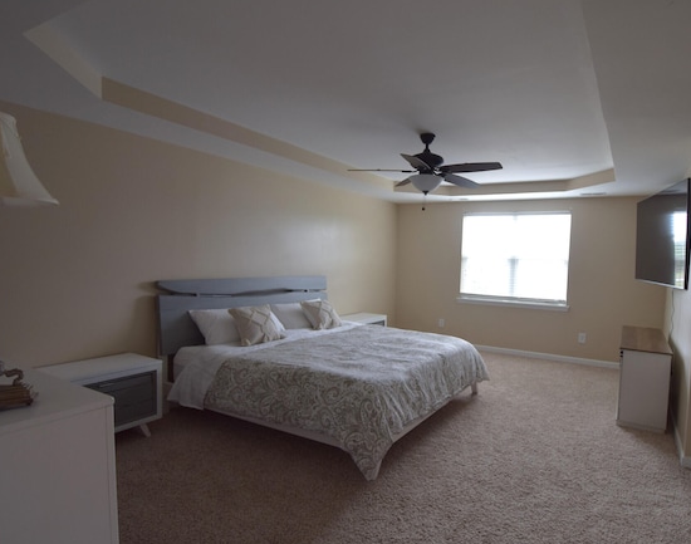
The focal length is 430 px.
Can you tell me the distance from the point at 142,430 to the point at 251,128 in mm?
2590

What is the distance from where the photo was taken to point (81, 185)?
3.25 metres

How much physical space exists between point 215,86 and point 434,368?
103 inches

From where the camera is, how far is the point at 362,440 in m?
2.65

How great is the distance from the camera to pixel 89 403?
1407 mm

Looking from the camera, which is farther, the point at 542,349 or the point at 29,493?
the point at 542,349

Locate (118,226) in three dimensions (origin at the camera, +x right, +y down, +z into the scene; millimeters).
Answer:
(-1815, -359, 3498)

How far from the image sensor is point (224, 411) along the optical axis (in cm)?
331

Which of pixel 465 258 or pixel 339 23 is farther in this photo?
pixel 465 258

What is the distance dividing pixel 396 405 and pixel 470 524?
0.84 m

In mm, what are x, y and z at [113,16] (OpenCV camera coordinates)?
(-1078, -1185, 2061)

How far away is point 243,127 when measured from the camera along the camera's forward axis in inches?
146

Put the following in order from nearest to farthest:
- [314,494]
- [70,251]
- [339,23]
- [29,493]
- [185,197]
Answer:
[29,493] → [339,23] → [314,494] → [70,251] → [185,197]

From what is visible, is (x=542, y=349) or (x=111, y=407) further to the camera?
(x=542, y=349)

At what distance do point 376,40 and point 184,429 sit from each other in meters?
3.06

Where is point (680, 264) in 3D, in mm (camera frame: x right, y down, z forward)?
(2585, -56, 3294)

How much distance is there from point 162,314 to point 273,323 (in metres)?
0.99

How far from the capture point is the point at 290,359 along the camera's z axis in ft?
10.9

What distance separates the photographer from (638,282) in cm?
544

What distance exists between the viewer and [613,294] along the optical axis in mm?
5563

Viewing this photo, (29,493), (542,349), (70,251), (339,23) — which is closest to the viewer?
(29,493)

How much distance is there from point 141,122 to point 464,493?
3344 millimetres

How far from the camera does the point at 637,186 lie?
4762 millimetres
